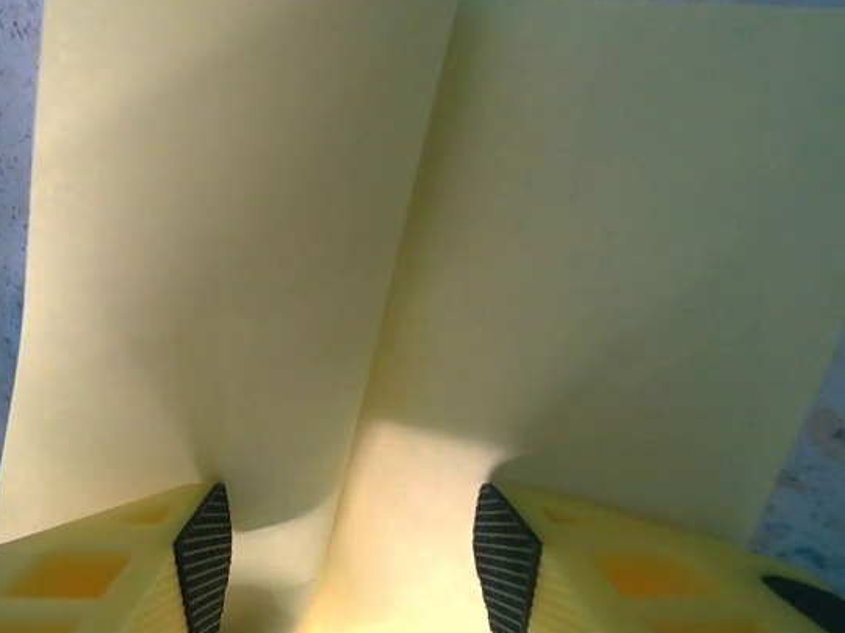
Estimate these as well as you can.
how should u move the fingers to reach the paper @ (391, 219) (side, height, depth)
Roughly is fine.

0 centimeters right, 4 centimeters up and 1 centimeter forward

